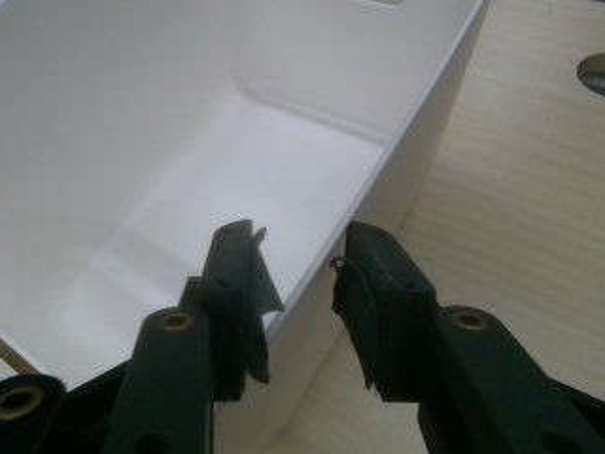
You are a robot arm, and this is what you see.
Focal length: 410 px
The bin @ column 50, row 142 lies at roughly 213 millimetres from the camera.
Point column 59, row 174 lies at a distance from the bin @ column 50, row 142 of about 20 millimetres.
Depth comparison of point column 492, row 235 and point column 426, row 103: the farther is point column 492, row 235.
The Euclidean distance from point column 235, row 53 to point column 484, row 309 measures 239 millimetres.
